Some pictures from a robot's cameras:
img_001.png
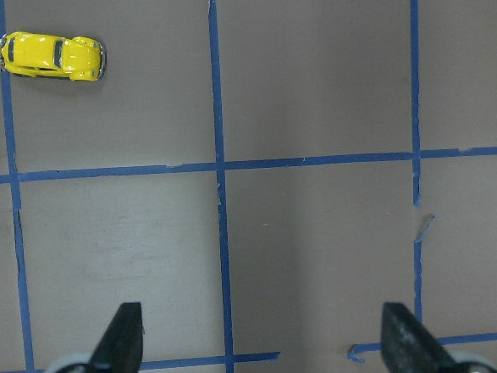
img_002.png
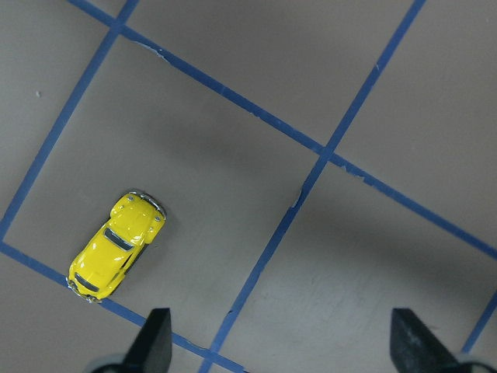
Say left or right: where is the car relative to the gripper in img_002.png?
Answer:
left
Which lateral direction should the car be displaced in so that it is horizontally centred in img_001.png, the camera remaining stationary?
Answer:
right
